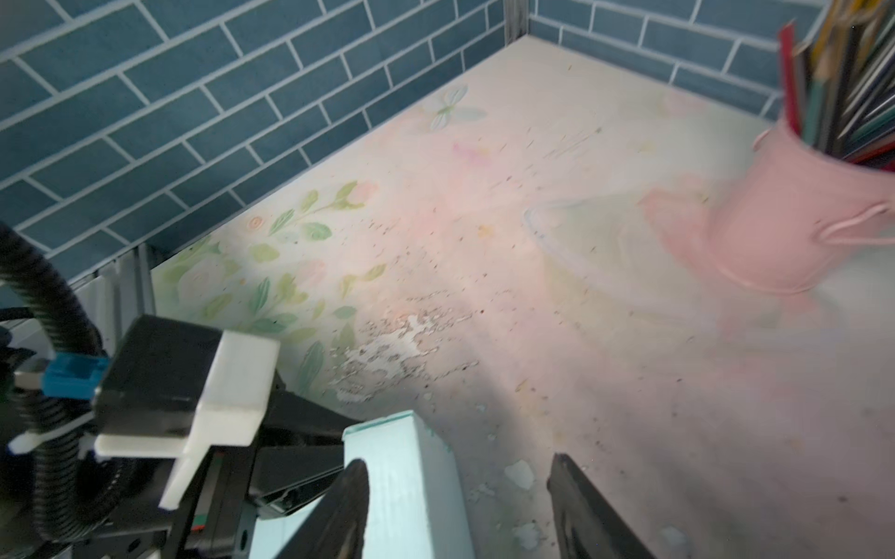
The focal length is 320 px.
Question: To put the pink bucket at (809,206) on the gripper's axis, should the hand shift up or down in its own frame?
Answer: up

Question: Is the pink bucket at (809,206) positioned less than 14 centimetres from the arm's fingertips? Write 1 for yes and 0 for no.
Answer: 0

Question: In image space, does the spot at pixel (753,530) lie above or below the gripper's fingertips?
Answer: below

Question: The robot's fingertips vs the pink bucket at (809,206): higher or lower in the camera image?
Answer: lower

